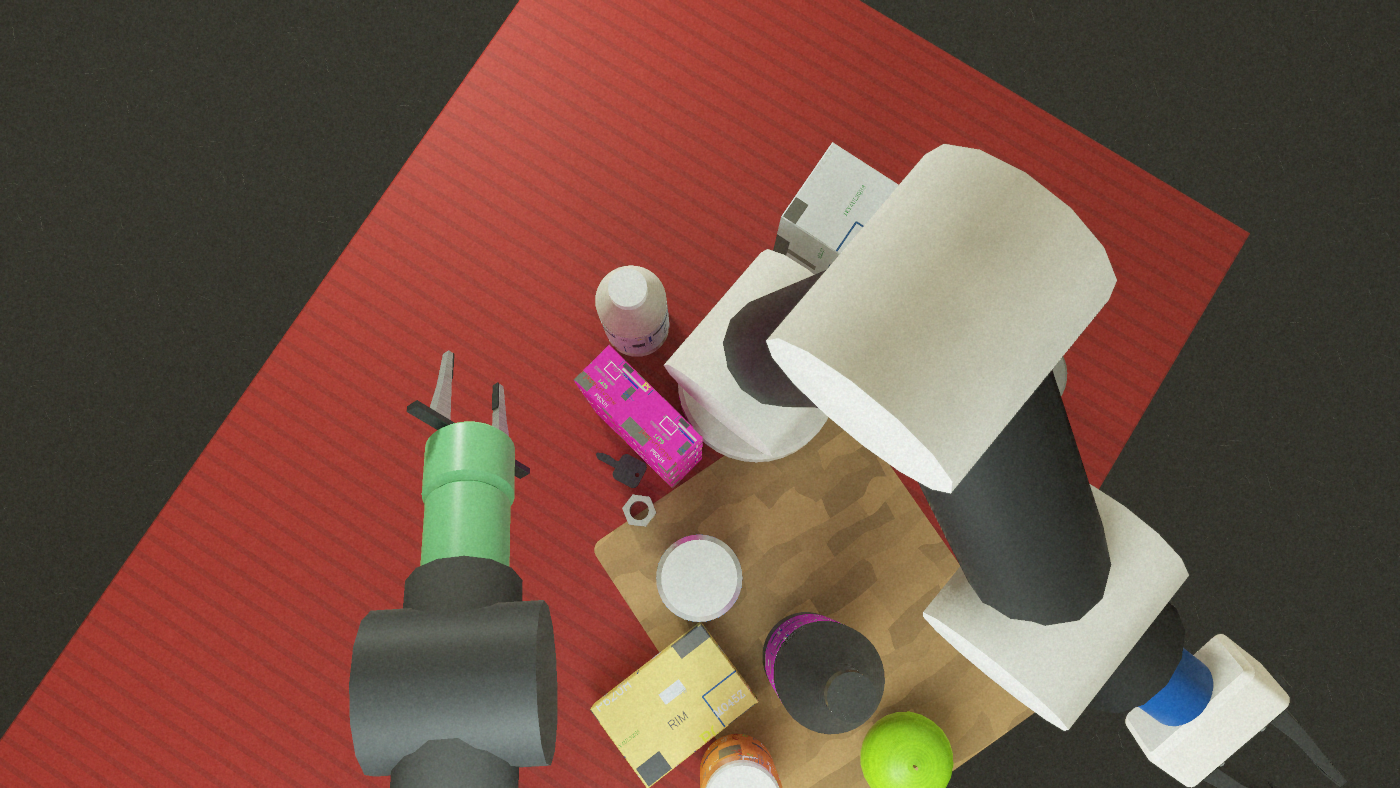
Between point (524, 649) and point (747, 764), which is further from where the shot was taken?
point (747, 764)
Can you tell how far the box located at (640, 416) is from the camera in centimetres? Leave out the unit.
84.4
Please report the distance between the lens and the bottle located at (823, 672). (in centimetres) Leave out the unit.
75.9
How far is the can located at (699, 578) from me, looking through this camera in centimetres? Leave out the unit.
89.4
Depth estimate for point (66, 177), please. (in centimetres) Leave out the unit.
191.3
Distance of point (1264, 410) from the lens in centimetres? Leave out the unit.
186.1
